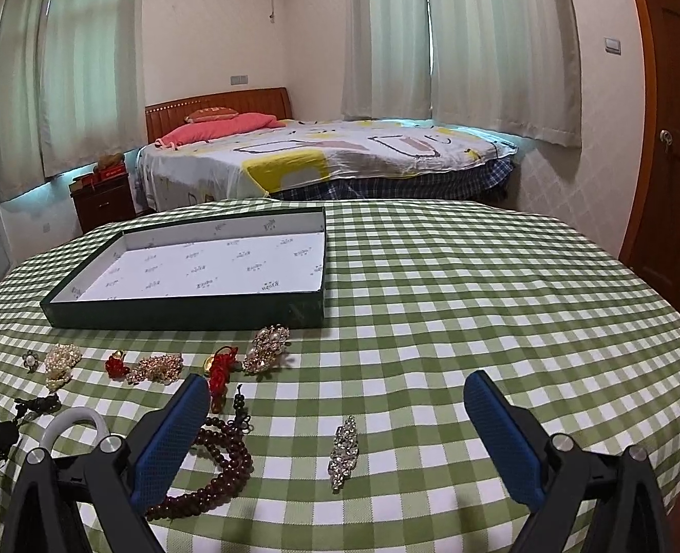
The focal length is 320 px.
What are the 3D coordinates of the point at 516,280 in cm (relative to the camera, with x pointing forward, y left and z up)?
(31.2, -19.8, -0.3)

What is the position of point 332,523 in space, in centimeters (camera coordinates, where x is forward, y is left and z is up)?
(11.6, 0.3, -11.8)

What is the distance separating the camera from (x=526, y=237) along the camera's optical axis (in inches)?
16.45

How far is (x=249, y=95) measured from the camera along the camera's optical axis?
2.497 m

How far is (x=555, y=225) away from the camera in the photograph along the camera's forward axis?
1.543ft

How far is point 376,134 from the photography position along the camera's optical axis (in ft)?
4.027

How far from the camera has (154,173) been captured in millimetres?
1478

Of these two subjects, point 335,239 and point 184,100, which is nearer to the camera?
point 335,239

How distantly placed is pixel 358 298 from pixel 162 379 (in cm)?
18.5

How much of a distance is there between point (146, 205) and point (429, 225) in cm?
244.5

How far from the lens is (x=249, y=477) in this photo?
140mm

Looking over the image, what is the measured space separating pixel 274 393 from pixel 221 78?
9.822 ft

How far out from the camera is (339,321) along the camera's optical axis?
262mm

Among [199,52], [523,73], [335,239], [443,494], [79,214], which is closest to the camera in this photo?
[443,494]

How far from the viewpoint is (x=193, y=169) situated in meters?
0.879

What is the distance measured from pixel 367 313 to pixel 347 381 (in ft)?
0.258

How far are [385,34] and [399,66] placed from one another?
0.267m

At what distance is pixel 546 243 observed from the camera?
401mm

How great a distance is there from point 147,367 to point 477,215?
0.519 metres

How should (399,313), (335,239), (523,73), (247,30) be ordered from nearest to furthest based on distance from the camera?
(399,313) → (335,239) → (523,73) → (247,30)

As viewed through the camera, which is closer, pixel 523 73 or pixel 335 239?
pixel 335 239

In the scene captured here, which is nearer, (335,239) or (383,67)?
(335,239)

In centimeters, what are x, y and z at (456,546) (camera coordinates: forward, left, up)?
(9.9, -5.6, -12.5)
